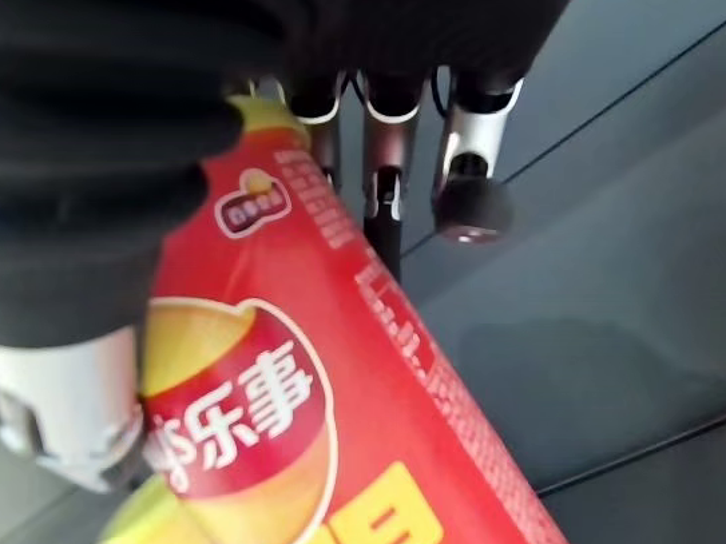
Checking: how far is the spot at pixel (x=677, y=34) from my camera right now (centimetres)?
29.4 cm

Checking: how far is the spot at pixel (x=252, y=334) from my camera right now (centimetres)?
7.3 cm

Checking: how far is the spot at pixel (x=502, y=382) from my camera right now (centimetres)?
37.0 cm

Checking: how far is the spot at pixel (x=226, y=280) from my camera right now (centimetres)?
7.4 cm

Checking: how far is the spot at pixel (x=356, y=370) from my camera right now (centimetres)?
7.7 cm

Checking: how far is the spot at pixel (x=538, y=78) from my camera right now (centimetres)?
33.2 cm

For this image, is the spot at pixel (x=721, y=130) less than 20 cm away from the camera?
no

